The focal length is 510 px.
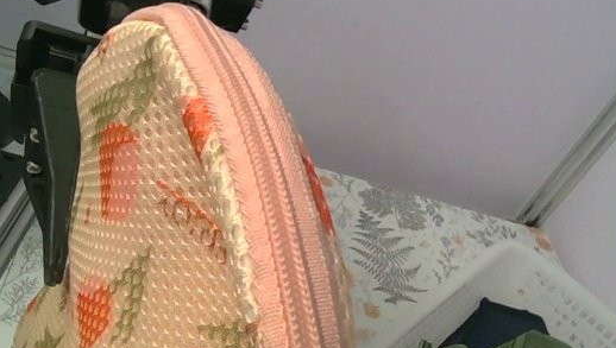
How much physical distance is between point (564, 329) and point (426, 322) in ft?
0.707

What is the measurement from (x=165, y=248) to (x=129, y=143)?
2.6 centimetres

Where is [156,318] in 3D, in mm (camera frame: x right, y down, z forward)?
(-33, 32, 109)

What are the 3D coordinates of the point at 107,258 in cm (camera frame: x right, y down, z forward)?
(-4.8, 2.0, 12.2)

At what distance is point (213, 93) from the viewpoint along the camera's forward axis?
8.8 centimetres

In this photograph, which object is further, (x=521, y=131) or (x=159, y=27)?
(x=521, y=131)

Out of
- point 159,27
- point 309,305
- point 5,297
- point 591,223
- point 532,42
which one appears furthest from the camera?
point 591,223

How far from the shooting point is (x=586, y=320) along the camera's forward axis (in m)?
0.552

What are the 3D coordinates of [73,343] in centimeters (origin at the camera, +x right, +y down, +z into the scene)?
(-6.4, 4.6, 13.5)

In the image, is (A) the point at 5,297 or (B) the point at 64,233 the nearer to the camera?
(B) the point at 64,233

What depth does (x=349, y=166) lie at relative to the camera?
0.818 m

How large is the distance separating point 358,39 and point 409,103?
12.6cm

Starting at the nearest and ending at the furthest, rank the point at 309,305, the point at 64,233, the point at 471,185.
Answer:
the point at 309,305 < the point at 64,233 < the point at 471,185

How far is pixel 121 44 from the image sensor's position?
11.5 centimetres

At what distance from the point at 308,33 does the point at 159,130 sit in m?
0.610

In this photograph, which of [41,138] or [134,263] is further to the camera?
[41,138]

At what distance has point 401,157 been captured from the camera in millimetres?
808

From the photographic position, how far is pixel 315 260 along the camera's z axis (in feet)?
0.265

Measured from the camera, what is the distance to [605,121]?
0.757m

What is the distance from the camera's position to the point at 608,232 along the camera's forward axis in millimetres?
714

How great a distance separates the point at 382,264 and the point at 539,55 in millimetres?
363

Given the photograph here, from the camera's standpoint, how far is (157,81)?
0.102m

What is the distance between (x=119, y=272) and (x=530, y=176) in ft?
2.699
